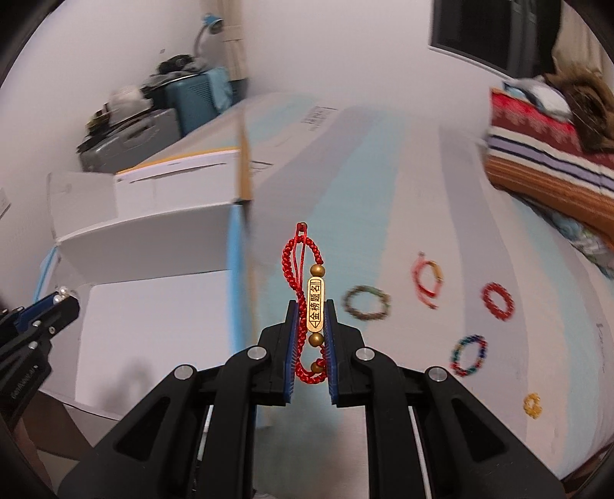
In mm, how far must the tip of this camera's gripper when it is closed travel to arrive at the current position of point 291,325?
35

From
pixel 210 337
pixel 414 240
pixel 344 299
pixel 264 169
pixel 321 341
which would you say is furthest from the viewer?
pixel 264 169

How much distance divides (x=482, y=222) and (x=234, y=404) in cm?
61.4

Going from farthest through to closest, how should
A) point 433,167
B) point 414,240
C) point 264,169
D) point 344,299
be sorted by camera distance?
point 433,167 > point 264,169 > point 414,240 > point 344,299

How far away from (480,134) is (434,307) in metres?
1.086

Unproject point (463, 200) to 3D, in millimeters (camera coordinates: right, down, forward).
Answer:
(404, -134, 536)

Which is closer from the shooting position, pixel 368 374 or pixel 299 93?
pixel 368 374

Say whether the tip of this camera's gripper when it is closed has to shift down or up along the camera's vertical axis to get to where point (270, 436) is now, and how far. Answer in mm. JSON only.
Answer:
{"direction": "down", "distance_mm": 163}

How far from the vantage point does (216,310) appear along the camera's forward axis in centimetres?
29.0

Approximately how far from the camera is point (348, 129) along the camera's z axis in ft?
2.680

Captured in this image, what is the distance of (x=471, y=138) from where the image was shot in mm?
838

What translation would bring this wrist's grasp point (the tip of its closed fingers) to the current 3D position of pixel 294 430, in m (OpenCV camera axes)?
(-0.022, 0.157, 0.068)

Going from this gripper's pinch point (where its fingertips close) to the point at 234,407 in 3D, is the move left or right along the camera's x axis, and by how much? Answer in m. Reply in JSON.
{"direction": "left", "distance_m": 0.022}

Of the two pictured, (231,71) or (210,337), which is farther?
(231,71)

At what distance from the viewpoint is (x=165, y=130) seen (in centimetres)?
76.3

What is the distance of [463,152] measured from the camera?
29.66 inches

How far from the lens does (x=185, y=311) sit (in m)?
0.285

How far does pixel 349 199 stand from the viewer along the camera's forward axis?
490 millimetres

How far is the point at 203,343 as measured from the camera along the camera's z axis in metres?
0.257

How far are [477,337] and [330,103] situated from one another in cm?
112.2

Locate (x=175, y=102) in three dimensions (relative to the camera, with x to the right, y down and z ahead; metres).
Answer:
(-0.619, -0.659, 0.770)

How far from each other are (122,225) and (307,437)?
336 mm

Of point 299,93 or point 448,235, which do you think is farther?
point 299,93

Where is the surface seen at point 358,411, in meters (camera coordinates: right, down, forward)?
(0.049, 0.177, 0.212)

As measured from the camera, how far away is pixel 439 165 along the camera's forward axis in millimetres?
668

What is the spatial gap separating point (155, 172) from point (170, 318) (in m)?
0.331

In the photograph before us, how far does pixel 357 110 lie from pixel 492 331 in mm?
1030
